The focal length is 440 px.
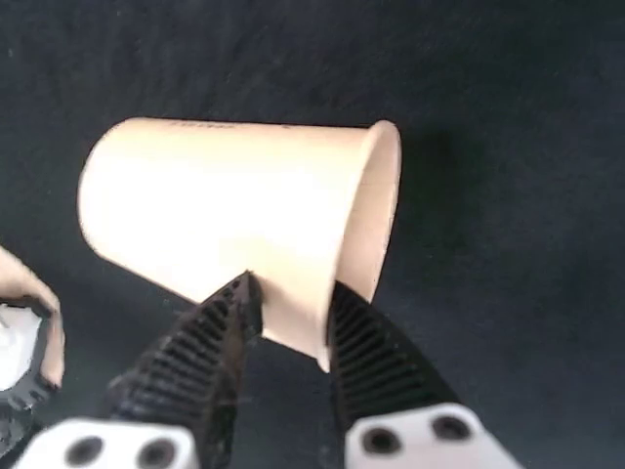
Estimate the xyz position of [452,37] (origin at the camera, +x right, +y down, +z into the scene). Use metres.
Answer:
(0.047, -0.062, 0.144)

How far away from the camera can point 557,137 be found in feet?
0.51

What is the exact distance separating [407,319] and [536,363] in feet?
0.21

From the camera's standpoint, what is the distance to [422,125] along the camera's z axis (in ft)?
0.53

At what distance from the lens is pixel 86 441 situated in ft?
0.24

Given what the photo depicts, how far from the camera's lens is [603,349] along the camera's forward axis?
0.647ft

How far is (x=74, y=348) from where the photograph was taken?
0.25 metres

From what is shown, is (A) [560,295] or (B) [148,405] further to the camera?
(A) [560,295]

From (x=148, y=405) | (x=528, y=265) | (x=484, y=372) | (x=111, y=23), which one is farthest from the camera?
(x=484, y=372)

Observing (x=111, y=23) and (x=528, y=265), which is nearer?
(x=111, y=23)

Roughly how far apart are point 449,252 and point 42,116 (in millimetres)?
176

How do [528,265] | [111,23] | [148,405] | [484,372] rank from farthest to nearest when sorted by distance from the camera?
[484,372], [528,265], [111,23], [148,405]

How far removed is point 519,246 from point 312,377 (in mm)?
123

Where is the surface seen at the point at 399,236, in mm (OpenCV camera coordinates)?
(38, 4, 185)

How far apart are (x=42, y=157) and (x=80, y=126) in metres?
0.03

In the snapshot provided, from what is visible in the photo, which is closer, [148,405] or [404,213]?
[148,405]

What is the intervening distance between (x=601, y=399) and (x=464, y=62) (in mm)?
174

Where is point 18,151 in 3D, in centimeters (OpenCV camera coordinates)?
(-12.5, -3.3, 19.2)

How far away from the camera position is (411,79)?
0.500ft

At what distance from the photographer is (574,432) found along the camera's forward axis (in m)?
0.23

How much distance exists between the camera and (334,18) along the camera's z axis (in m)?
0.15

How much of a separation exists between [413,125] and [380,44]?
0.03 metres

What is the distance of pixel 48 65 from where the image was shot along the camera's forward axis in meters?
0.17
